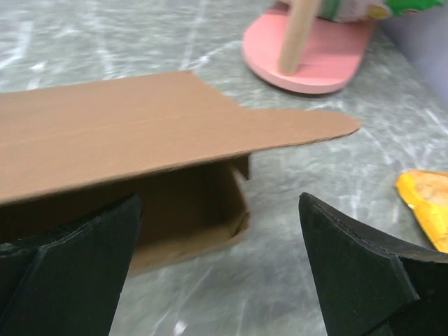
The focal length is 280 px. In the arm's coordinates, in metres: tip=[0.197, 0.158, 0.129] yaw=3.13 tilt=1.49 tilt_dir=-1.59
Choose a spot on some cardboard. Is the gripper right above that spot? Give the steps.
Cardboard: at (187, 185)
Spot straight below the gripper: (213, 265)
Error right in the picture ≈ -0.032 m
Error up in the picture ≈ 0.082 m
Picture right, in the arm's axes = (cos(yaw), sin(yaw)) = (cos(3.13), sin(3.13)) = (-1.000, 0.012)
Picture up, in the arm's axes = (-sin(yaw), cos(yaw)) = (-0.012, -1.000)
Move = error right · picture right + error up · picture up = -0.032 · (-1.000, 0.012) + 0.082 · (-0.012, -1.000) = (0.031, -0.082) m
New position = tip + move = (0.197, 0.158) + (0.031, -0.082) = (0.228, 0.076) m
Length of the move = √(0.031² + (-0.082)²) = 0.088 m
Lined up (within 0.02 m)? 0.088 ≥ 0.02, so no
